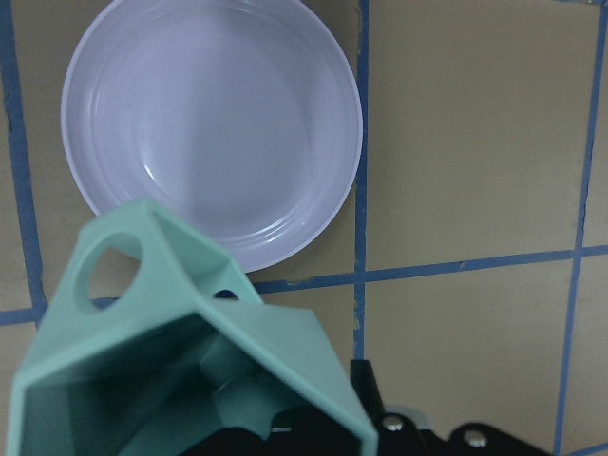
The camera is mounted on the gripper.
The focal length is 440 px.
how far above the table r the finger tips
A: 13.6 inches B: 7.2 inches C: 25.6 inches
B: 7.2 inches
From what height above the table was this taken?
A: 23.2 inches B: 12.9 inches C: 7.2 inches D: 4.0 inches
B: 12.9 inches
